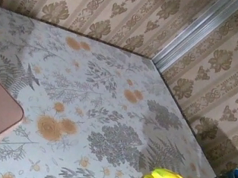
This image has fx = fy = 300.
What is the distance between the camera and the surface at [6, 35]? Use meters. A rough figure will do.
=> 0.52 meters.
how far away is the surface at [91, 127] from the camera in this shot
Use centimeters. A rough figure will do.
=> 53 centimeters.
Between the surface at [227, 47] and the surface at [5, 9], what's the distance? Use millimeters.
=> 598 millimeters.
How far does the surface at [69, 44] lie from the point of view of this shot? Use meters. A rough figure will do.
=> 0.66 meters.
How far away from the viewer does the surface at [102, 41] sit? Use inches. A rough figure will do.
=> 32 inches.
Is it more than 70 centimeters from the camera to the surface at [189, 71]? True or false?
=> True.
